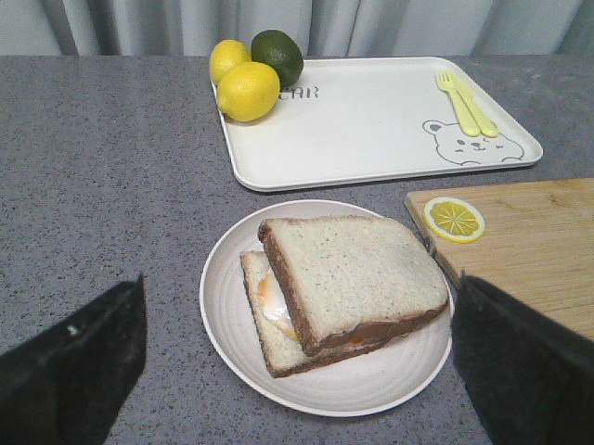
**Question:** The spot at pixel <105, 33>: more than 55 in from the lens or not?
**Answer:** no

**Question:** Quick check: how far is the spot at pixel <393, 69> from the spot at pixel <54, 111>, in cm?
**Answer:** 46.5

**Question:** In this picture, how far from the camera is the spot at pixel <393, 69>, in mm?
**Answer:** 692

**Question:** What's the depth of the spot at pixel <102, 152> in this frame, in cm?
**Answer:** 48.8

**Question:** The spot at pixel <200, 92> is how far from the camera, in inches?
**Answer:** 23.4

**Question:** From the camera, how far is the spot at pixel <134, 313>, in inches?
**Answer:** 3.7

